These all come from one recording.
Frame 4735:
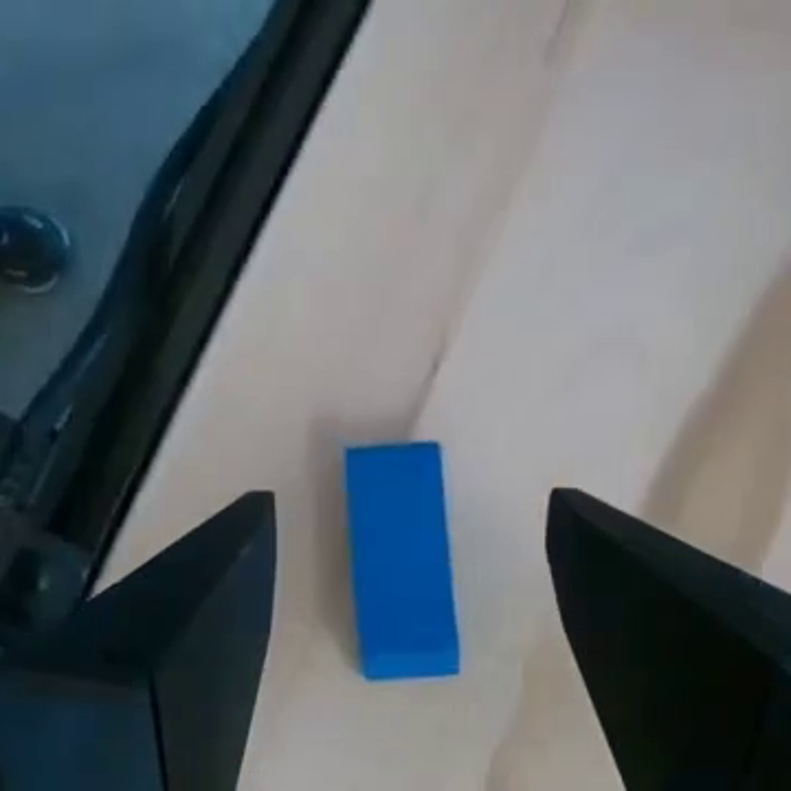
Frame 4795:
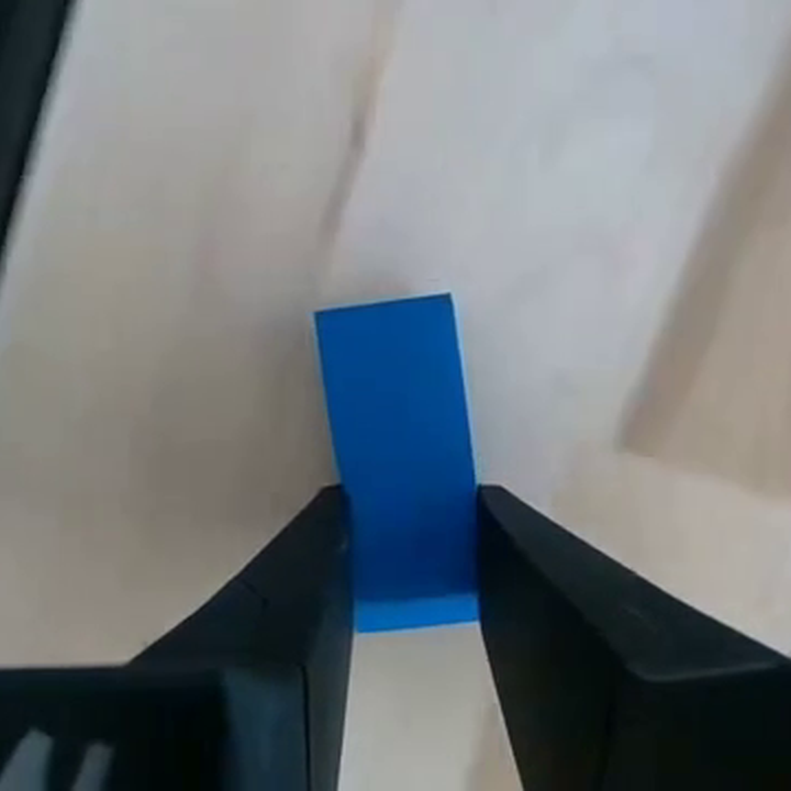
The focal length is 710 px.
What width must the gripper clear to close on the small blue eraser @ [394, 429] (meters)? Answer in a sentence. To fit around the small blue eraser @ [394, 429], the fingers should spread 0.019 metres.
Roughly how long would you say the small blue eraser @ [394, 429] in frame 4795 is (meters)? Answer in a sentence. Judging from the image, the small blue eraser @ [394, 429] in frame 4795 is about 0.044 metres long.
